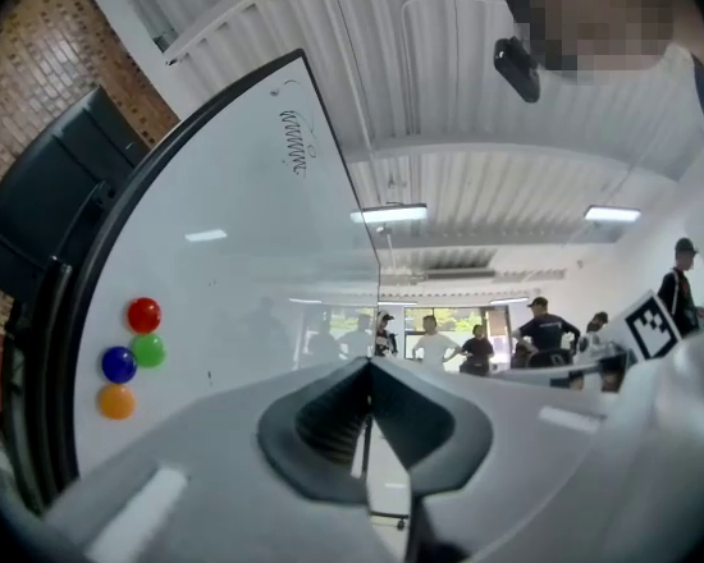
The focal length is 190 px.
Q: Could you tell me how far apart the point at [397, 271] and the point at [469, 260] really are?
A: 130 cm.
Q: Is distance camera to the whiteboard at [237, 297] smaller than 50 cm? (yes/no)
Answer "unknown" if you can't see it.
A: Yes.
